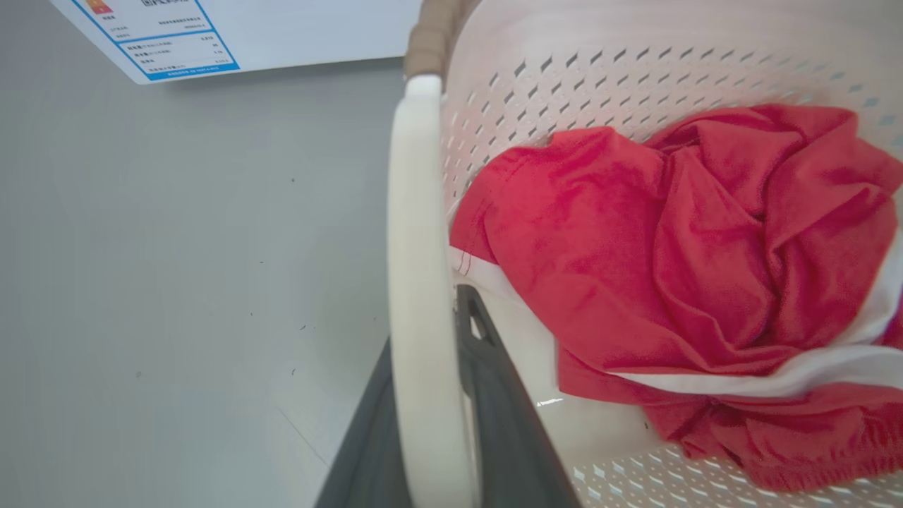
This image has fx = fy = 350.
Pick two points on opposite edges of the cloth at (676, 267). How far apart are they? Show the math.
Real size: about 18.1 cm
Edge pixels: (676, 125), (676, 442)
Apparent size = 442 - 125 = 317 px
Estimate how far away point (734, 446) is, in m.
0.167
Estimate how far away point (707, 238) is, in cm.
18.0
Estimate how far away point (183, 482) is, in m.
0.214
